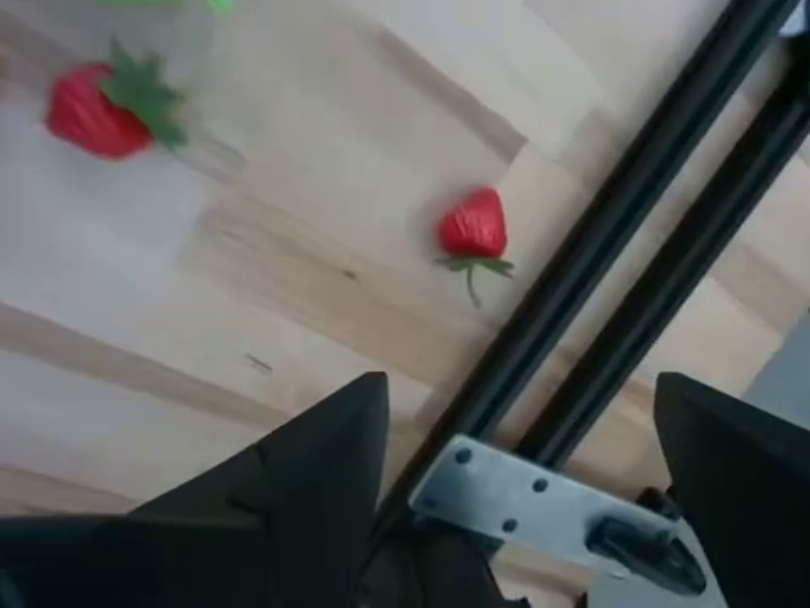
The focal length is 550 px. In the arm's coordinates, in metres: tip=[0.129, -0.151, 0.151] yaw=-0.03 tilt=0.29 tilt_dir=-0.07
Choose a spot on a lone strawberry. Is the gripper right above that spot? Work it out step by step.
Lone strawberry: pixel (475, 225)
Spot straight below the gripper: (408, 219)
Offset right in the image: about 0.025 m
Offset up in the image: about 0.002 m
Image right, in the arm's axes = (cos(yaw), sin(yaw)) = (cos(-0.03), sin(-0.03)) = (1.000, -0.030)
Image up, in the arm's axes = (-sin(yaw), cos(yaw)) = (0.030, 1.000)
Move = offset right * image right + offset up * image up = 0.025 * (1.000, -0.030) + 0.002 * (0.030, 1.000) = (0.025, 0.001) m
Target = tip + move = (0.129, -0.151) + (0.025, 0.001) = (0.154, -0.150) m
Distance to move = sqrt(0.025^2 + 0.001^2) = 0.025 m
Lined up (within 0.02 m)? 0.025 >= 0.02, so no
